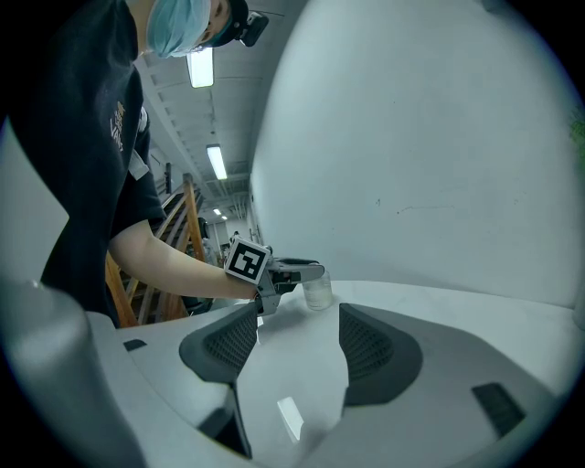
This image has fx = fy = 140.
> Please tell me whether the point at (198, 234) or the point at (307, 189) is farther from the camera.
In terms of distance to the camera, between the point at (198, 234) and the point at (307, 189) the larger belongs to the point at (198, 234).
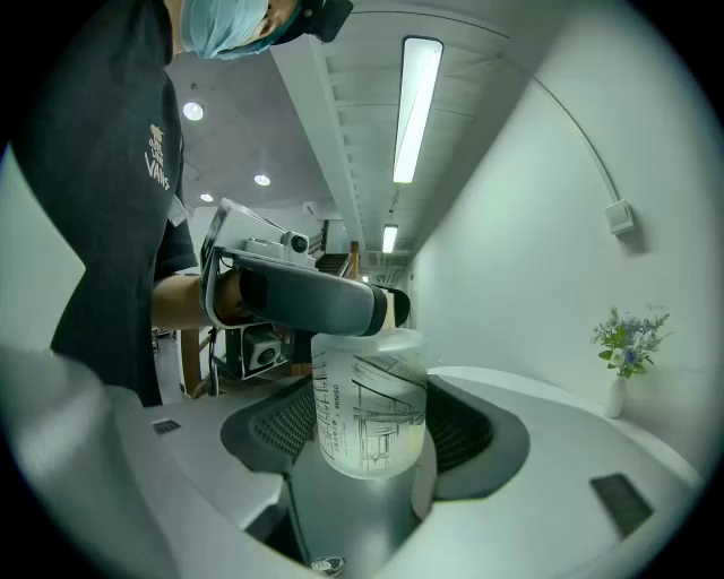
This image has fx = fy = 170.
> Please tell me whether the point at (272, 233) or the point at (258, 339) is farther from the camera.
In terms of distance to the camera, between the point at (272, 233) and the point at (258, 339) the larger belongs to the point at (272, 233).
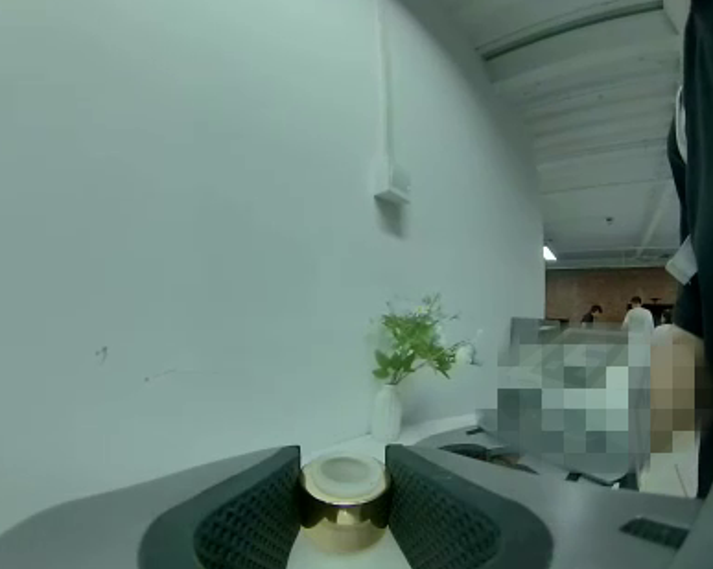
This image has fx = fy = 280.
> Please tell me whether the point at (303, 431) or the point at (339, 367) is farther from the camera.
In terms of distance to the camera, between the point at (303, 431) and the point at (339, 367) the larger belongs to the point at (339, 367).
